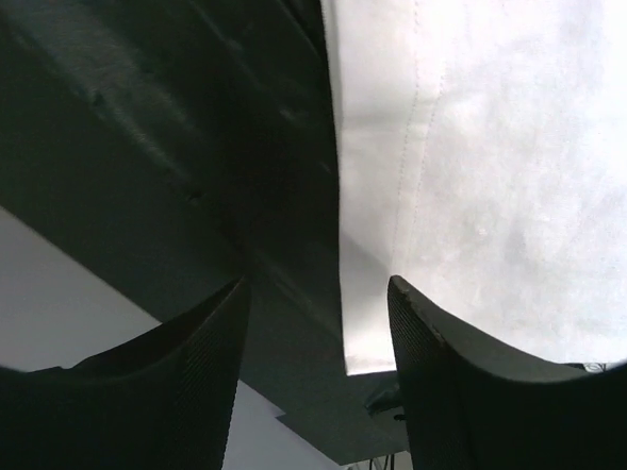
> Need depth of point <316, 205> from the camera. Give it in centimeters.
The depth is 13.6 cm.
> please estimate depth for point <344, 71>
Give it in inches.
I'd estimate 4.2 in.
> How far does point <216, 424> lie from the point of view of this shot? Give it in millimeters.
105 mm.
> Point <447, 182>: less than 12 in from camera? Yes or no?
yes
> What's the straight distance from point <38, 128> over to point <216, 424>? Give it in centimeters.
Looks like 10.0 cm.
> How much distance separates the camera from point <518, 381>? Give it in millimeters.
The depth is 54 mm.
